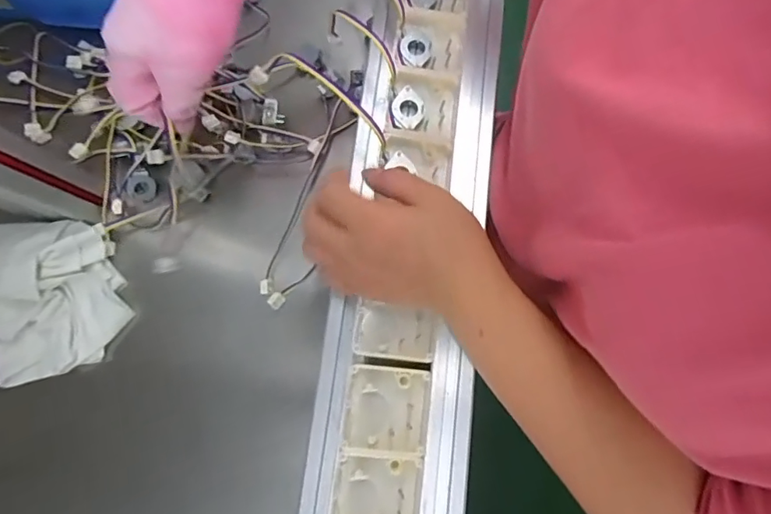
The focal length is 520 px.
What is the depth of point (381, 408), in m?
0.320
